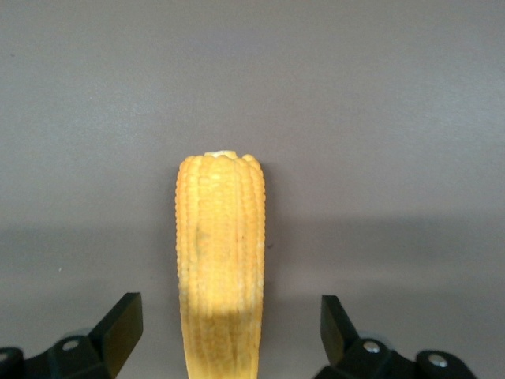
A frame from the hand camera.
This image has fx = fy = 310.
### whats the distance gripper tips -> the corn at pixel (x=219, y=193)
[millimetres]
60 millimetres

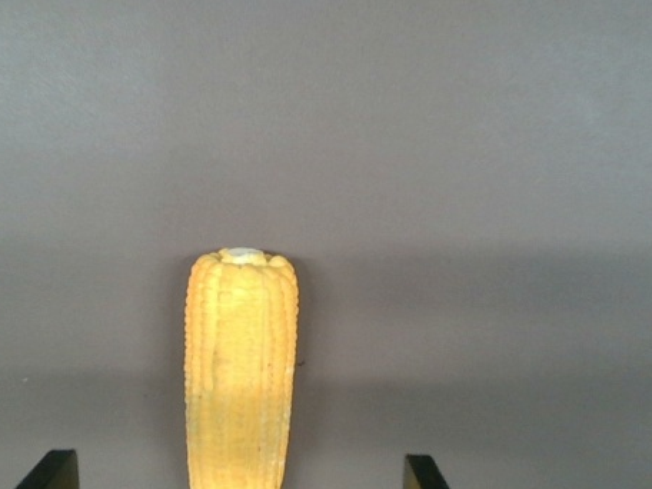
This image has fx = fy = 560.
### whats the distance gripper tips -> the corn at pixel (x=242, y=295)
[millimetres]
83 millimetres

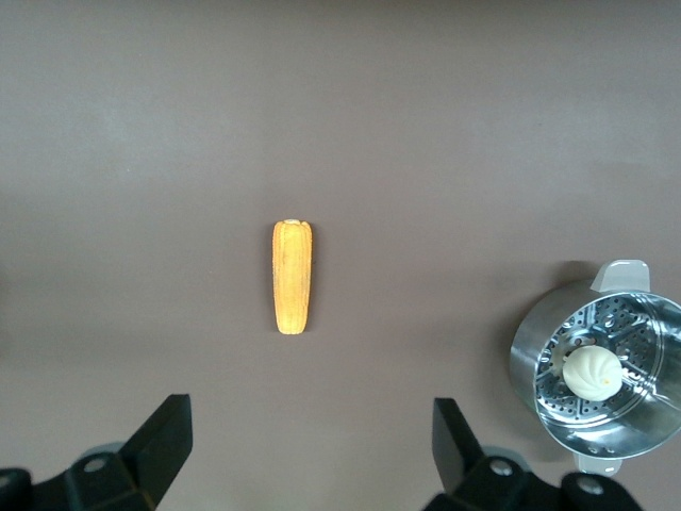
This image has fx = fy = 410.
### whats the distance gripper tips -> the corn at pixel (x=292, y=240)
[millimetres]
376 millimetres

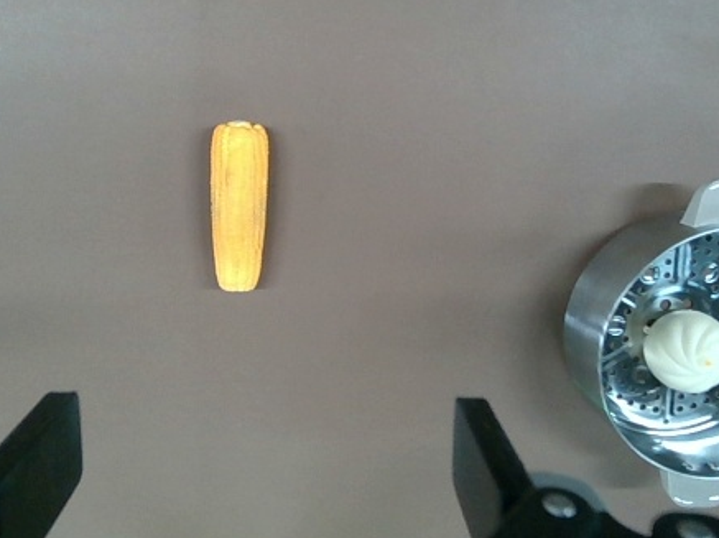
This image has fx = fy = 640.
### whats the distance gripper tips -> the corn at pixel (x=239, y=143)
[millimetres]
403 millimetres

